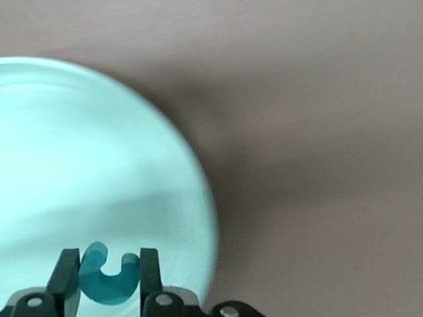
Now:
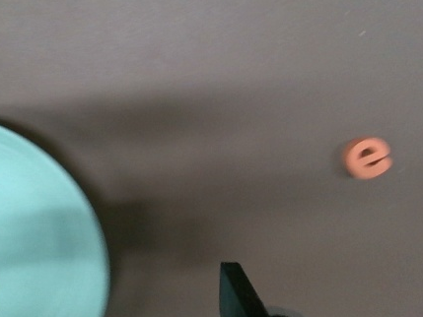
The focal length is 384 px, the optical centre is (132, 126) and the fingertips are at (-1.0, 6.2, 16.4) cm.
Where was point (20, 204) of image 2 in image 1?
[117, 169]
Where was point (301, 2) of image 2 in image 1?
out of view
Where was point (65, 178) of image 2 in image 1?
[171, 137]
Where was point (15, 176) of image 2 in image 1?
[109, 136]
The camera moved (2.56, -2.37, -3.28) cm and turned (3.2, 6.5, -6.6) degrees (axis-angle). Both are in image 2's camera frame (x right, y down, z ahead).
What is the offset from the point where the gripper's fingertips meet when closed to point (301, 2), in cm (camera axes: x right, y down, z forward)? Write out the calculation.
In image 1: out of view, so can't triangulate
Depth ≈ 22.7 cm
Right of the camera = (x - centre x) * depth / focal length = (301 - 132) * 22.7 / 384 = 10.0 cm
Down from the camera = (y - centre y) * depth / focal length = (2 - 126) * 22.7 / 384 = -7.3 cm
From the fingertips = (right, down, depth) - fingertips = (10.0, -7.3, 22.7) - (-1.0, 6.2, 16.4) = (11.0, -13.5, 6.3) cm
Between the fingers? no
